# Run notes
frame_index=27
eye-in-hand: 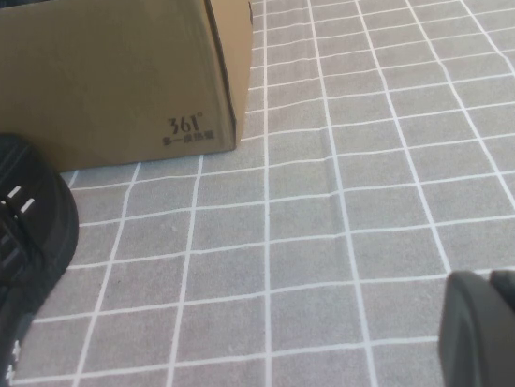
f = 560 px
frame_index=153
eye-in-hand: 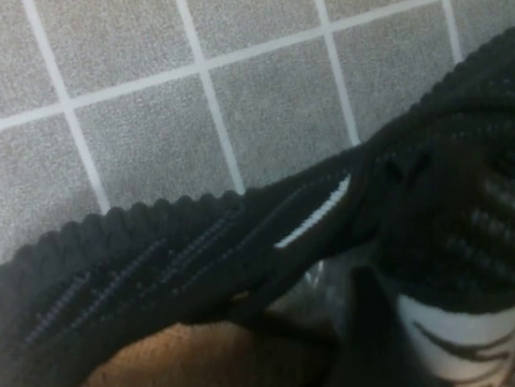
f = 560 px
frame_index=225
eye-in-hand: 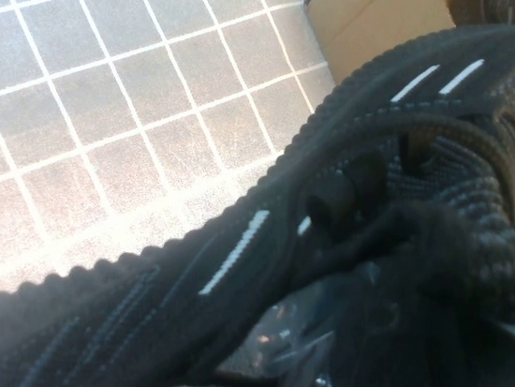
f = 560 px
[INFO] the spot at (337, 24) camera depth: 38.3 cm.
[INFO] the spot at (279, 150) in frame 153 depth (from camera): 17.2 cm.
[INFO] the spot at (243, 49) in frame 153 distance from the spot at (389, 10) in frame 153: 4.7 cm.
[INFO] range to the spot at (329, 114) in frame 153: 17.4 cm.
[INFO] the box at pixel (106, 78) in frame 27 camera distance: 37.6 cm.
